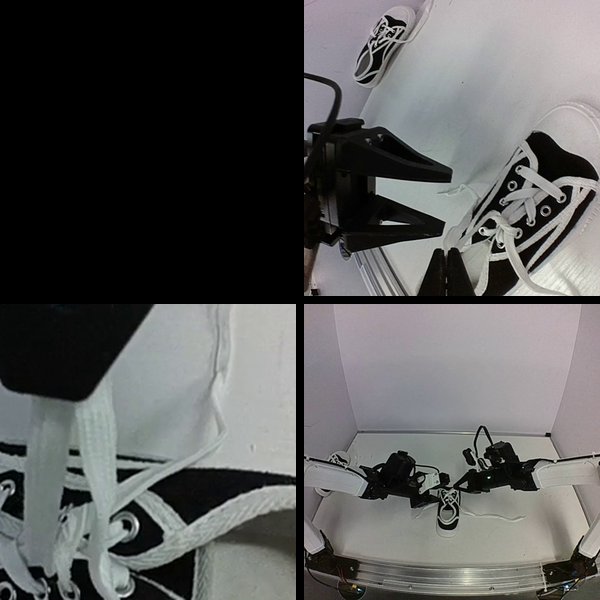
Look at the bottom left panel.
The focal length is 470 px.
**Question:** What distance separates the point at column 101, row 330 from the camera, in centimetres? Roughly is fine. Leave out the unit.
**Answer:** 7

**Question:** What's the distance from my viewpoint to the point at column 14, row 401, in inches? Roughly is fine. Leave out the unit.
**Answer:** 9

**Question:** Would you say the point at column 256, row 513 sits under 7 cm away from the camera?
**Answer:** no

